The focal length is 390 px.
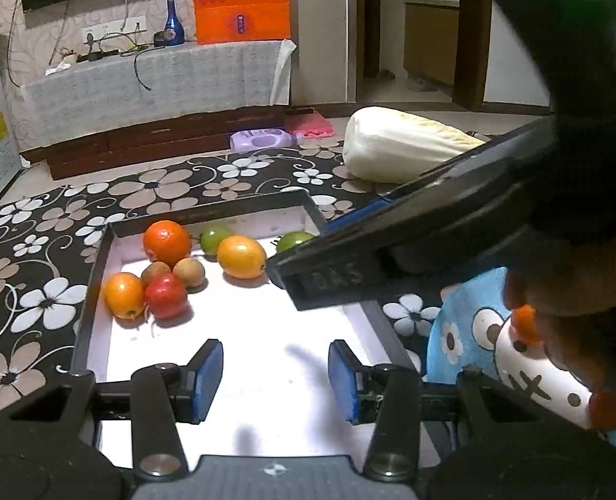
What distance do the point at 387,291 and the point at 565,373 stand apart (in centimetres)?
20.5

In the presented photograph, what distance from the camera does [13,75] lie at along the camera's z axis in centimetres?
151.9

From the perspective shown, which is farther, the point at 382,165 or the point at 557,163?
the point at 382,165

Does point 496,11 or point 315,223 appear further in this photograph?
point 496,11

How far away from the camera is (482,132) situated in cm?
218.0

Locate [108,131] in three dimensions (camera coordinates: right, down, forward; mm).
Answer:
(-900, -551, 1558)

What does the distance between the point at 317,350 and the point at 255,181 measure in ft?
0.873

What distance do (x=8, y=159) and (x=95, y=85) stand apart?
2.399 feet

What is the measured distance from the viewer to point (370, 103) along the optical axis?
100.38 inches

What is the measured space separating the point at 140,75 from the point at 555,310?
1.741 meters

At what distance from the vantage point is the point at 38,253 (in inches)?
13.23

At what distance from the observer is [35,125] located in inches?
55.56

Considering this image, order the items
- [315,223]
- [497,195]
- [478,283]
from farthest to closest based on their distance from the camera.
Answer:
[315,223] > [478,283] > [497,195]

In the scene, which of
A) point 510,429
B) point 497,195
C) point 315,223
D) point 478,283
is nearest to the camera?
point 510,429

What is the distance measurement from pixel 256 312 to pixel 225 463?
220mm

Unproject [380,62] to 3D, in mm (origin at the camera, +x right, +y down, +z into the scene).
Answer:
(706, -1761, 3336)

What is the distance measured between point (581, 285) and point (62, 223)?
0.465 meters

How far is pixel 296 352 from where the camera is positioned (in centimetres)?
24.6

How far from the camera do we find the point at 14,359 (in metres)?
0.225

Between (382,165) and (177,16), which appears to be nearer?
(382,165)

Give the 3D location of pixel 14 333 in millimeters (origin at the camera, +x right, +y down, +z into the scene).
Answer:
(-237, 68, 246)

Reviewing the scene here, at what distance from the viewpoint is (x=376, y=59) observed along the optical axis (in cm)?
321.1

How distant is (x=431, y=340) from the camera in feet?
0.695
